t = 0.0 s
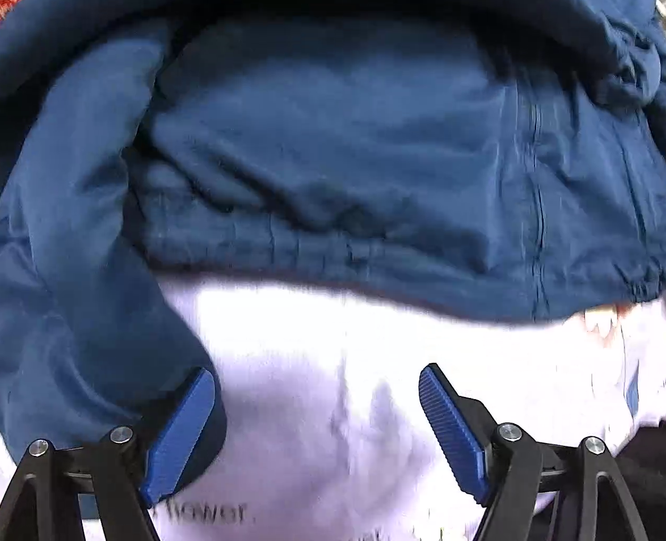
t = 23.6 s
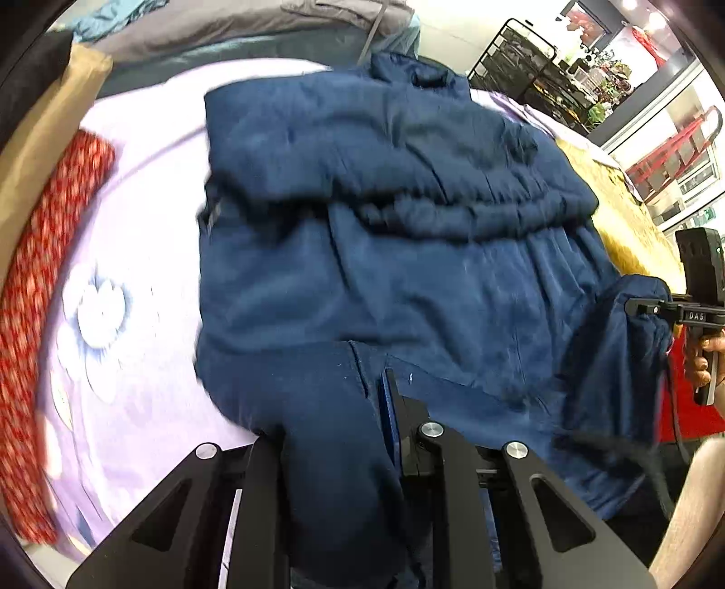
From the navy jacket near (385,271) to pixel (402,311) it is 1.3 inches.
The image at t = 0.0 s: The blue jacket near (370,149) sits 5.4 inches from the camera.
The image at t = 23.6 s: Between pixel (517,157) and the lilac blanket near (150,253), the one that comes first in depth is the lilac blanket near (150,253).
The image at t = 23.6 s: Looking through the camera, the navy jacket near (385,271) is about 8.2 inches away.
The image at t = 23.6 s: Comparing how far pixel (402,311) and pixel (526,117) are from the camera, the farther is pixel (526,117).
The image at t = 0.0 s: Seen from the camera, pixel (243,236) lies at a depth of 5.1 inches.
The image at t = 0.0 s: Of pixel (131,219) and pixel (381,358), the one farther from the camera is pixel (381,358).
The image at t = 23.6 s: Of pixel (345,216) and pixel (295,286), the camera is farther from pixel (345,216).
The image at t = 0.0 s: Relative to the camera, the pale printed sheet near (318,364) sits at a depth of 5.6 inches.
